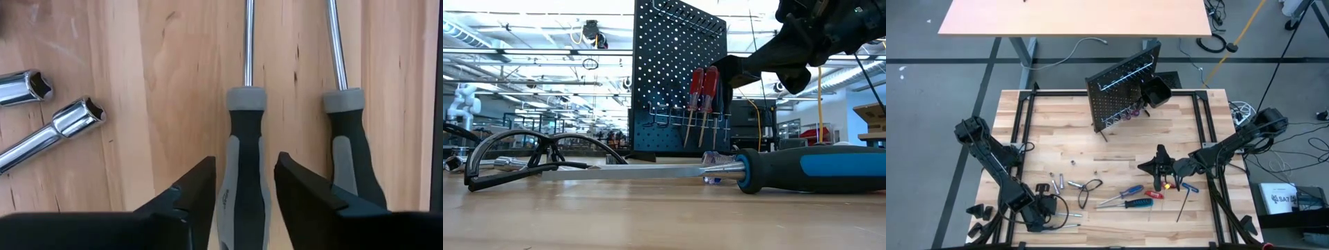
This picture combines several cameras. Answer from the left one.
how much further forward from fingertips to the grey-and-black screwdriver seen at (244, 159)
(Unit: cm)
About 0.8 cm along the axis.
